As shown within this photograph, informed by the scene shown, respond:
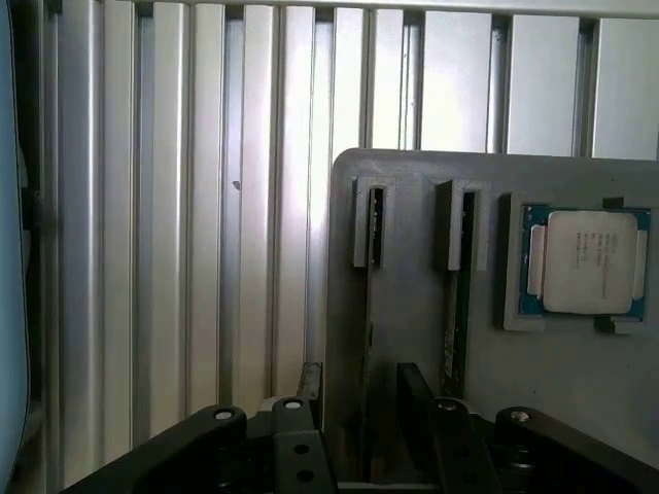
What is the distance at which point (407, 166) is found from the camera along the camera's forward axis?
0.175m

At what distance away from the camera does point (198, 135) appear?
0.181 m

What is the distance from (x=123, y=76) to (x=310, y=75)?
83 mm

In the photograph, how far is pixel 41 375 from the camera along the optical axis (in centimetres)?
18.4

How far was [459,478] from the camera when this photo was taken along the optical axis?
0.073 metres

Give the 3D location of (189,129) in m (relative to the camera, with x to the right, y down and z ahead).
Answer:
(-0.062, -0.055, 0.180)

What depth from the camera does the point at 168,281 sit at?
18.3 centimetres

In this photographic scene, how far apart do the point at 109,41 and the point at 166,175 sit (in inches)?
2.51

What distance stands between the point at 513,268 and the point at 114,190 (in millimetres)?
176

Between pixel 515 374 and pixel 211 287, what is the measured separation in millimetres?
141

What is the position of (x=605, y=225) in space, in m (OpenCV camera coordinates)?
(0.112, -0.010, 0.163)

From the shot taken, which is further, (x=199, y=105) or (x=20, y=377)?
(x=199, y=105)

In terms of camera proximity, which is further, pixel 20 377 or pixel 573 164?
pixel 573 164

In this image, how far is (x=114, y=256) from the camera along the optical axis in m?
0.182

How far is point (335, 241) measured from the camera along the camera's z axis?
17.9cm

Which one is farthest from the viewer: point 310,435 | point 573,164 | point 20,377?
point 573,164

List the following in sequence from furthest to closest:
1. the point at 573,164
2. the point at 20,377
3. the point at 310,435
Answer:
the point at 573,164, the point at 20,377, the point at 310,435

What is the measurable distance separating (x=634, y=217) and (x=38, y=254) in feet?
0.840

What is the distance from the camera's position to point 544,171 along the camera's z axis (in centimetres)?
17.6

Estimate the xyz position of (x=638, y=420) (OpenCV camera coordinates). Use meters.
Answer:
(0.140, 0.076, 0.181)

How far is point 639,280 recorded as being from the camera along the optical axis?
0.166 m

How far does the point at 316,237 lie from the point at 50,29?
0.150m
